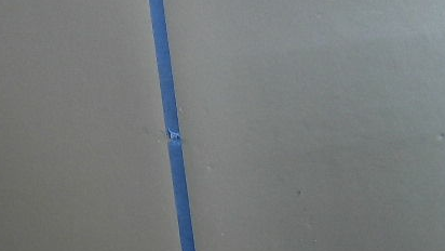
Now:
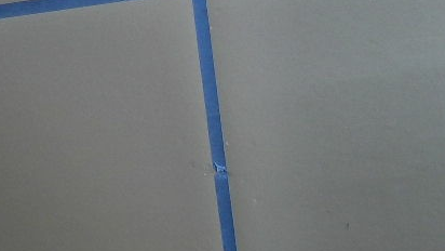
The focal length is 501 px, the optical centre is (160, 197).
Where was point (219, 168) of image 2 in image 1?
[173, 134]
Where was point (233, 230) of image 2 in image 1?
[187, 198]
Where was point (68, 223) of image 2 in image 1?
[14, 191]
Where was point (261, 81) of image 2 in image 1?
[214, 48]
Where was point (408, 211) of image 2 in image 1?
[356, 179]
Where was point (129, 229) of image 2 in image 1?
[79, 198]
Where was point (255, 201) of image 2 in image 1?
[209, 169]
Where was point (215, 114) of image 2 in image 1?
[168, 79]
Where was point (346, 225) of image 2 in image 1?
[297, 193]
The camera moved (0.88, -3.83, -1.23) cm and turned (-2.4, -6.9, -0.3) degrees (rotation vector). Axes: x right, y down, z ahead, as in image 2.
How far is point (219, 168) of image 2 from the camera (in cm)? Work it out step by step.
Same point in image 1: (173, 134)
Lens distortion: small
Without the rotation = (173, 134) rotated by (2.4, 6.9, 0.3) degrees = (235, 112)
Shift in y = 112 - 168 = -56 px
Pixels from centre = 112 - 197 = -85 px
Depth = (focal length × move down - pixels from centre × move ahead) / shift = (501 × (-3.83) - (-85) × (-1.23)) / (-56) = (-1918.83 - 104.55) / (-56) = -2023.38 / (-56) = 36.1 cm
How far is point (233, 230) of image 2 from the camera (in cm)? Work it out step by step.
Same point in image 1: (187, 198)
Lens distortion: small
Without the rotation = (187, 198) rotated by (2.4, 6.9, 0.3) degrees = (248, 177)
Shift in y = 177 - 230 = -53 px
Pixels from centre = 177 - 197 = -20 px
Depth = (focal length × move down - pixels from centre × move ahead) / shift = (501 × (-3.83) - (-20) × (-1.23)) / (-53) = (-1918.83 - 24.6) / (-53) = -1943.43 / (-53) = 36.7 cm
